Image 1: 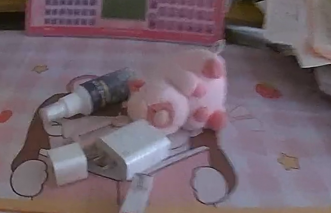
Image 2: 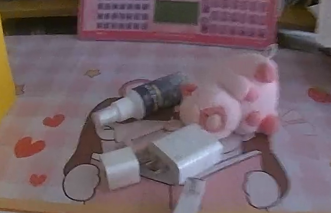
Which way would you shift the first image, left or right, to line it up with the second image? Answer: right
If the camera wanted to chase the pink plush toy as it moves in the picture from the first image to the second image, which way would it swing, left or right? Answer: right
